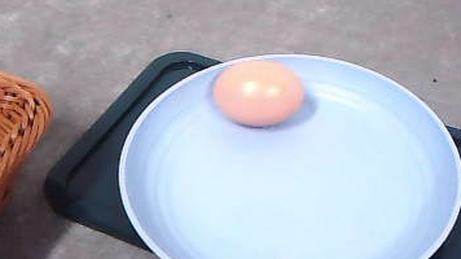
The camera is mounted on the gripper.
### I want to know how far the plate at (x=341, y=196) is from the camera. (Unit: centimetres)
35.4 cm

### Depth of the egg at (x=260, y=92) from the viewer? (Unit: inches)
14.3 in

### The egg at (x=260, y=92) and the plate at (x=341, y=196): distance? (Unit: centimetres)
8.1 cm

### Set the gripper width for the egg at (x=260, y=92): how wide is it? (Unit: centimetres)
5.7 cm

